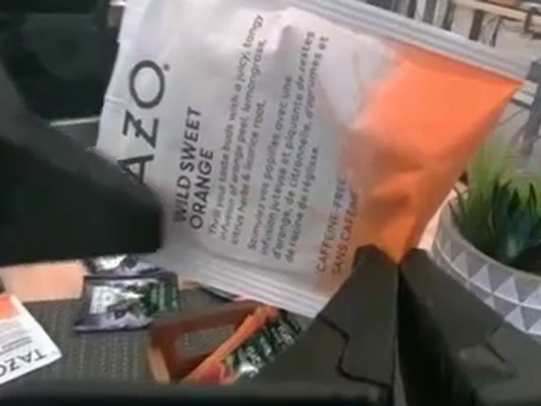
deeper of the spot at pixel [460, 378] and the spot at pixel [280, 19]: the spot at pixel [280, 19]
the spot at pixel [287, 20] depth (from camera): 10.5 cm
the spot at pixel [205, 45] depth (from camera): 11.1 cm
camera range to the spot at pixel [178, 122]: 11.6 cm
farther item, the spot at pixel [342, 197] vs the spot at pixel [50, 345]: the spot at pixel [50, 345]
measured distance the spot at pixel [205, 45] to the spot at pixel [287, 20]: 1.8 cm
